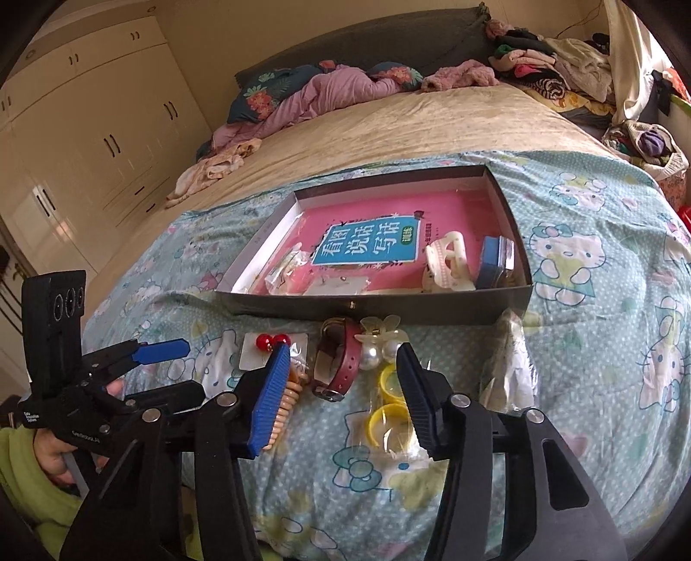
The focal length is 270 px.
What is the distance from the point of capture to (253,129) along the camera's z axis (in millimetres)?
1319

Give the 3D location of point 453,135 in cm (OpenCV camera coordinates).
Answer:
(26.0, -35.1, 51.6)

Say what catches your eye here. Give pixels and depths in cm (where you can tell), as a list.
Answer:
- maroon watch (339,367)
- blue case (495,259): 17.1 cm
- pearl clip (382,341): 19.1 cm
- clear bag (512,367)
- card (270,341)
- orange spiral hair tie (285,404)

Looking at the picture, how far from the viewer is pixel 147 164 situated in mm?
1763

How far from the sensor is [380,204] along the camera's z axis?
360 mm

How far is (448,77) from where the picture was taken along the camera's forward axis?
998mm

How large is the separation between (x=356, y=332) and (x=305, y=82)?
1627mm

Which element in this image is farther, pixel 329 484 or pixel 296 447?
pixel 296 447

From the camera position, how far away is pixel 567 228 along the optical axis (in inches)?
8.30

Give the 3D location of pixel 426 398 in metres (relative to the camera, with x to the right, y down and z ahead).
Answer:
(0.028, 0.038, 0.080)

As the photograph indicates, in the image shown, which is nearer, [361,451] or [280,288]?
[361,451]

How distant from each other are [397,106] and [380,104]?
0.663ft

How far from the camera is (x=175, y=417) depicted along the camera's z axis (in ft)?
0.221

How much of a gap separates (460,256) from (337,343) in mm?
130

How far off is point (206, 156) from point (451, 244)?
1.568 meters

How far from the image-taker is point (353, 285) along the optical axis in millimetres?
246

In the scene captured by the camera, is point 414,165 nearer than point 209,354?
No

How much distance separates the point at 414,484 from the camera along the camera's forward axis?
5.10 inches
